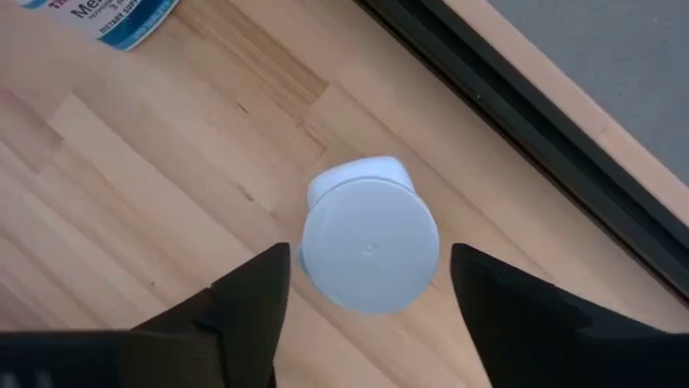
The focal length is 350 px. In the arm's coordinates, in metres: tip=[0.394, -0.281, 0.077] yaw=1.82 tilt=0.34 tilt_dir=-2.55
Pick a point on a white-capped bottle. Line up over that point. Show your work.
White-capped bottle: at (368, 245)
Where the gripper would land: (375, 255)
Offset right in the picture ≈ -0.002 m
Offset up in the picture ≈ 0.006 m
Picture right, in the arm's axes = (cos(yaw), sin(yaw)) = (cos(1.82), sin(1.82)) = (-0.247, 0.969)
Picture up, in the arm's axes = (-sin(yaw), cos(yaw)) = (-0.969, -0.247)
Move = offset right · picture right + offset up · picture up = -0.002 · (-0.247, 0.969) + 0.006 · (-0.969, -0.247) = (-0.005, -0.003) m
Goal = tip + move = (0.394, -0.281) + (-0.005, -0.003) = (0.389, -0.284) m
Length of the move = √((-0.005)² + (-0.003)²) = 0.006 m
Lined up already (within 0.02 m)? 0.006 < 0.02, so yes
